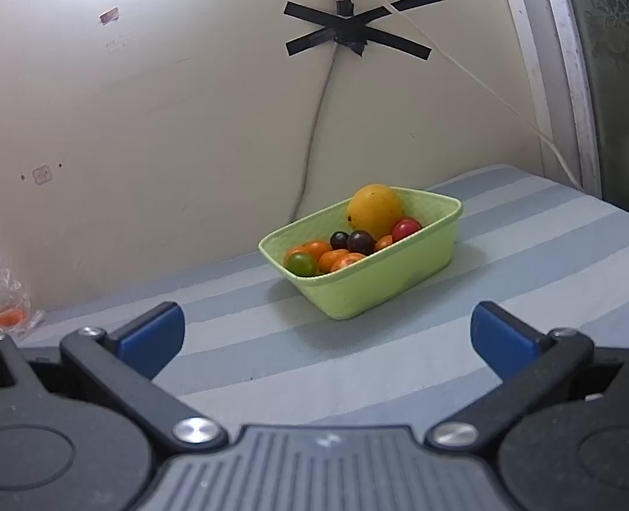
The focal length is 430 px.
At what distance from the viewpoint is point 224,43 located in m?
0.527

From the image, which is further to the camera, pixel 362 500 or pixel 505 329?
pixel 505 329

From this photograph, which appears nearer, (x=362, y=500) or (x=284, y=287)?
(x=362, y=500)

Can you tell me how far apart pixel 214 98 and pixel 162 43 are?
11.0cm

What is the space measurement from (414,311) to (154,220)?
42.5 cm

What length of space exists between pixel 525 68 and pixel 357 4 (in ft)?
0.902

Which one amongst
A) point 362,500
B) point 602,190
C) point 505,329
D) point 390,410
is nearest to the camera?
point 362,500

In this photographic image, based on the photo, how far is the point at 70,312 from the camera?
63.4 centimetres

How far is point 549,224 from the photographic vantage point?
394 millimetres

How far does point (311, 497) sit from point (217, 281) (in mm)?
534

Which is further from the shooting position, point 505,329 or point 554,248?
point 554,248

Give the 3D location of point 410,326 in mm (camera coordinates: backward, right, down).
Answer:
(-339, 75, 57)

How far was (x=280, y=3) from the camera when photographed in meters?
0.511

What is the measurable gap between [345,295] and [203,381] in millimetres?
144

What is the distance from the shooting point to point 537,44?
1.674ft

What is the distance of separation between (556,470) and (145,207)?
0.636m

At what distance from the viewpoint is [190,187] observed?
0.603m

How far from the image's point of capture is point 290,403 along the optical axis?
1.001 feet

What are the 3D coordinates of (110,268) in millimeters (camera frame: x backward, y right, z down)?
(-643, -323, 28)

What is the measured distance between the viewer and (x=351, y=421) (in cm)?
27.1

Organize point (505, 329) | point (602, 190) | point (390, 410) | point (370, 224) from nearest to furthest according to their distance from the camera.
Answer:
1. point (505, 329)
2. point (390, 410)
3. point (370, 224)
4. point (602, 190)

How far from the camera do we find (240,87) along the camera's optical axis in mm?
553

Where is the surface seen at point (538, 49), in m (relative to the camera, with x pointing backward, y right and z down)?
(-0.513, 0.320, -0.286)
